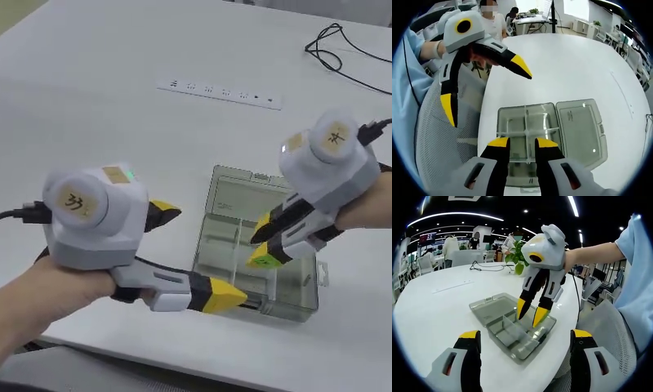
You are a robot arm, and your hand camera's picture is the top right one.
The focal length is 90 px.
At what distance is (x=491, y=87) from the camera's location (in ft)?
0.91

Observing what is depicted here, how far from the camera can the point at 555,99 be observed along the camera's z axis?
0.22m

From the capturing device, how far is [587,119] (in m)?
0.15

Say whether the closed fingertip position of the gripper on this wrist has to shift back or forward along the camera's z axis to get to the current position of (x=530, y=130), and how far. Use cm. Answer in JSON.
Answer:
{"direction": "forward", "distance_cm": 6.1}

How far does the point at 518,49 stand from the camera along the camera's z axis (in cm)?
39.5

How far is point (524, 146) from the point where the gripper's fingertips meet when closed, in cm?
6.0

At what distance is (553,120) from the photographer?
0.17 metres

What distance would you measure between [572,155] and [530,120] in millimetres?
125

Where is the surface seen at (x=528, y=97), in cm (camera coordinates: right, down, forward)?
(1.7, -0.6, 23.4)

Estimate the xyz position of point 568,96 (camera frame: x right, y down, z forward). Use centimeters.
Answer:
(12.5, -0.9, 21.6)

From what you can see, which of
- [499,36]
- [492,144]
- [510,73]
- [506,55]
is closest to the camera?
[492,144]

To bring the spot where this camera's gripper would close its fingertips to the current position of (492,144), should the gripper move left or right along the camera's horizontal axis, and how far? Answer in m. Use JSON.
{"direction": "left", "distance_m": 0.039}

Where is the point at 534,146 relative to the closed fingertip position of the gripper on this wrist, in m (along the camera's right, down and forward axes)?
(0.021, 0.039, 0.042)

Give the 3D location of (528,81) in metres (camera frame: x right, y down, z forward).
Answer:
(0.017, -0.059, 0.266)

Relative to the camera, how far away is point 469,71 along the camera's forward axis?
0.24 metres

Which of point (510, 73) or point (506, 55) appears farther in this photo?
point (510, 73)

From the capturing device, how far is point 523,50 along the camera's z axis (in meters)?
0.38

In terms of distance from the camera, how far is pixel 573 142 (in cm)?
13.4

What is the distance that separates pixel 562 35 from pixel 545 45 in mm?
271

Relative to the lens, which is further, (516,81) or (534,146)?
(516,81)

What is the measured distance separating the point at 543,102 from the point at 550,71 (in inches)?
4.81

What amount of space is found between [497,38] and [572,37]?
74.5cm

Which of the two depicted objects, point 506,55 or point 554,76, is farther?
point 554,76

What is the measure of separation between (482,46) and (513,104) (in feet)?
0.53

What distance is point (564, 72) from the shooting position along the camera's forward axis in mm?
266

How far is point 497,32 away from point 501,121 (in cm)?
96.5

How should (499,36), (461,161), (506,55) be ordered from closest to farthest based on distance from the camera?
1. (506,55)
2. (461,161)
3. (499,36)
